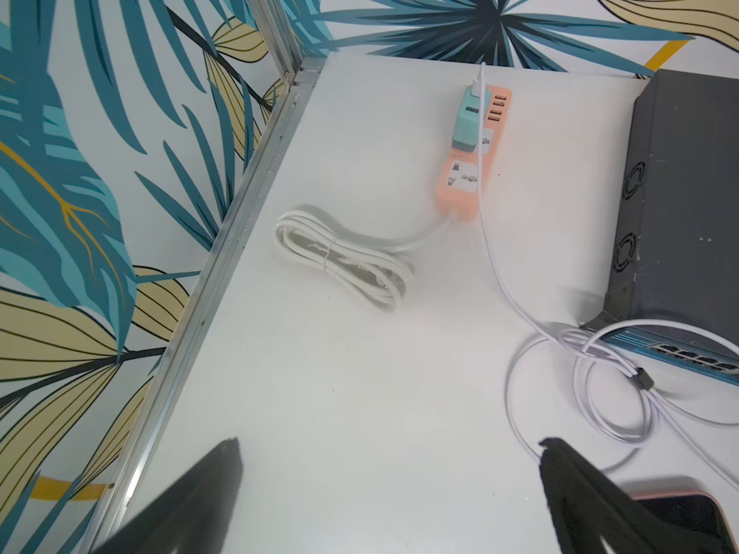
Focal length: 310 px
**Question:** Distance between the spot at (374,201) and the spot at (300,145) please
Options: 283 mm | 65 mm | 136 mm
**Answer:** 136 mm

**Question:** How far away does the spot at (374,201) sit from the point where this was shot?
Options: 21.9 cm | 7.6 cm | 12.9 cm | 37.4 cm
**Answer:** 37.4 cm

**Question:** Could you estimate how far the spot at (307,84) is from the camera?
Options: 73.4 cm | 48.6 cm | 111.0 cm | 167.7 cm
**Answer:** 48.6 cm

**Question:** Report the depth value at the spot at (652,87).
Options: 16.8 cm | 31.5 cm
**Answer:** 31.5 cm

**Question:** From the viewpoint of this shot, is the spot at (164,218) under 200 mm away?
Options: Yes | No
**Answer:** No

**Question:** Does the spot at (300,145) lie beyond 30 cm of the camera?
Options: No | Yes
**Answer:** Yes

